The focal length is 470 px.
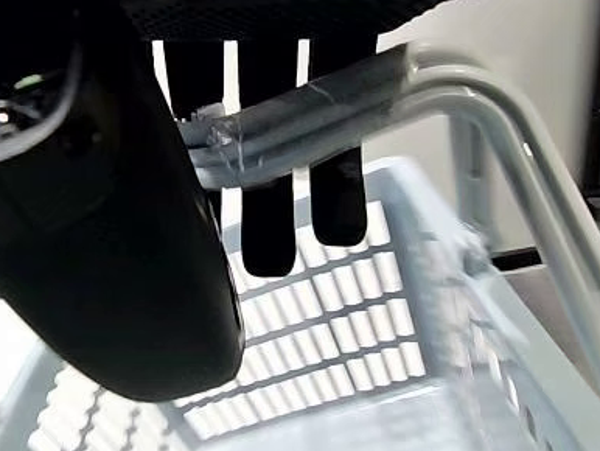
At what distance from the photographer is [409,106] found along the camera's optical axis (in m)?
0.10

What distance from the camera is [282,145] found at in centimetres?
9.0

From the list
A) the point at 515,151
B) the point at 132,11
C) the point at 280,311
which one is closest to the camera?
the point at 132,11

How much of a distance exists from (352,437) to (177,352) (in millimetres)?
336

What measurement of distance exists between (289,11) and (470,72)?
0.06 meters

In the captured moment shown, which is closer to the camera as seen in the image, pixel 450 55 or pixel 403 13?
pixel 403 13

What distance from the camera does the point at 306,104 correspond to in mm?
89

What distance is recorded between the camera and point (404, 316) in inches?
13.98

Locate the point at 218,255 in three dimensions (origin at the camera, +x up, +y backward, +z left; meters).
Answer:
(-0.005, -0.078, 0.014)

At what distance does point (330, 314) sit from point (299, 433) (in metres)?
0.11

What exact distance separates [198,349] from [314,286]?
25.6 cm

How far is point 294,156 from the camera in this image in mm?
92

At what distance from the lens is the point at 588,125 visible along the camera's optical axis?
0.86 m

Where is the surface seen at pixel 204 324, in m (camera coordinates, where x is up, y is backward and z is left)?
(-0.017, -0.079, 0.016)

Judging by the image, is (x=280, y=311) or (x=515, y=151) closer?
(x=515, y=151)

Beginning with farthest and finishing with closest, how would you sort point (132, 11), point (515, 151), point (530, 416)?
point (530, 416), point (515, 151), point (132, 11)

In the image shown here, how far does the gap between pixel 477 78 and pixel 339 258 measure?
0.726 feet

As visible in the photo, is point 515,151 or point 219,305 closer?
point 219,305

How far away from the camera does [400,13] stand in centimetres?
6.8

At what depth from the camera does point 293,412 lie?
1.284ft

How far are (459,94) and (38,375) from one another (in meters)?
0.26

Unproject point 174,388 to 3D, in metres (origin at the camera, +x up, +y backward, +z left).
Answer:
(-0.030, -0.087, 0.023)

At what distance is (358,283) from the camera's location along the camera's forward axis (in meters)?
0.33
